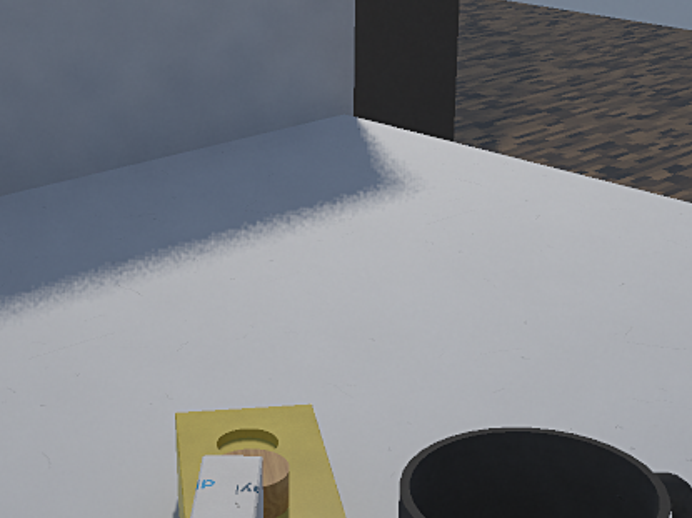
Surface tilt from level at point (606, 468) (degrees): 90°
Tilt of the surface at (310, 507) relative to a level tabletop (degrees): 0°
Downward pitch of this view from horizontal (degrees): 20°
